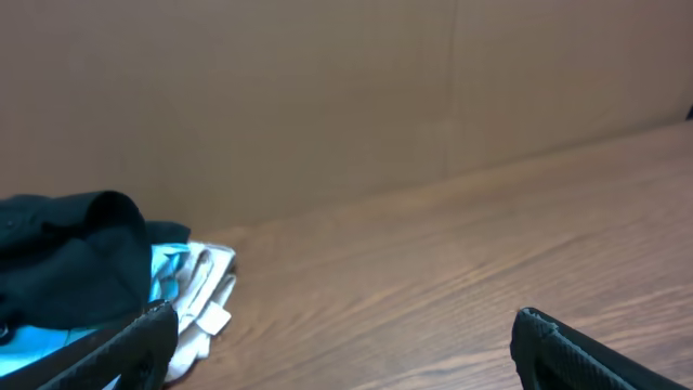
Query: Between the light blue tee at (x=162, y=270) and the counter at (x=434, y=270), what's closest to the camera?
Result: The light blue tee, it seems.
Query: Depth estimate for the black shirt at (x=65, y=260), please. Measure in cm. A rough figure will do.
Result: About 31 centimetres.
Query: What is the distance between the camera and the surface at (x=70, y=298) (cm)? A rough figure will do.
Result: Looks like 31 centimetres.
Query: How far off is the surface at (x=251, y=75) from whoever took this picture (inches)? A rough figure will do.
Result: Maybe 21 inches.
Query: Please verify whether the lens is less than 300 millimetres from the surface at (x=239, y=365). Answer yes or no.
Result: no
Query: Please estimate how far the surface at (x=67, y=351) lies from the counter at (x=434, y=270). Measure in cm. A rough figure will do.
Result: Around 47 centimetres.
